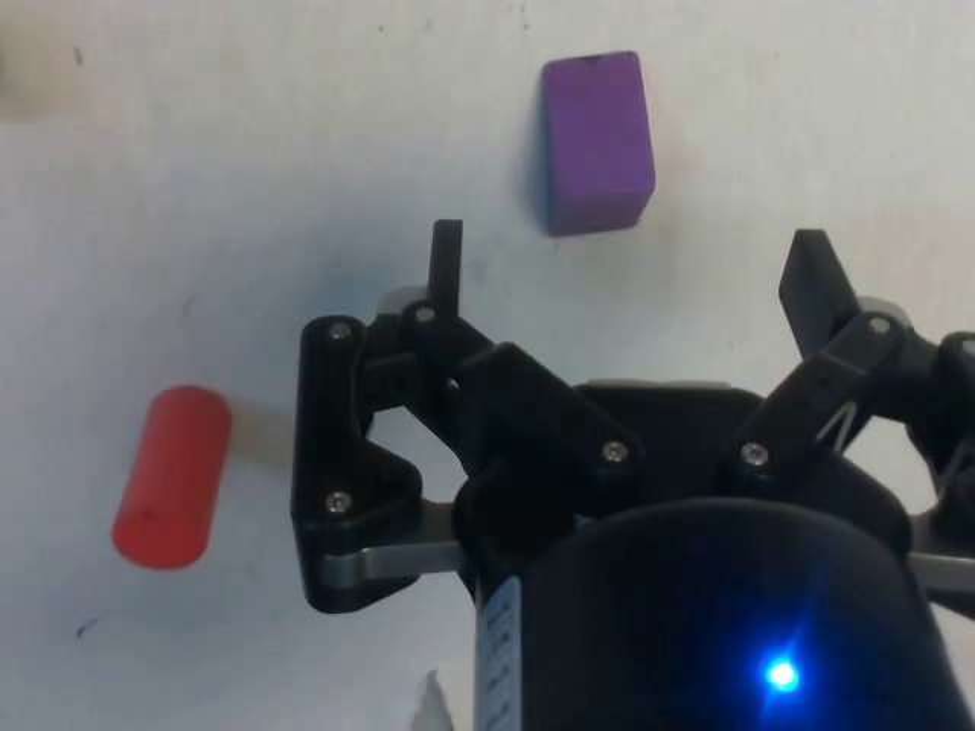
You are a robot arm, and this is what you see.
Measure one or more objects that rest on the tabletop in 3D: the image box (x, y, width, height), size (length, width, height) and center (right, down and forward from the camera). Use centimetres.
purple rectangular block: [542, 52, 113, 184], [5.3, 3.0, 3.1], [3.2, -6.3, 28.3] cm
red cylinder: [113, 385, 119, 185], [2.8, 2.5, 6.3], [-10.4, 3.5, 31.4] cm

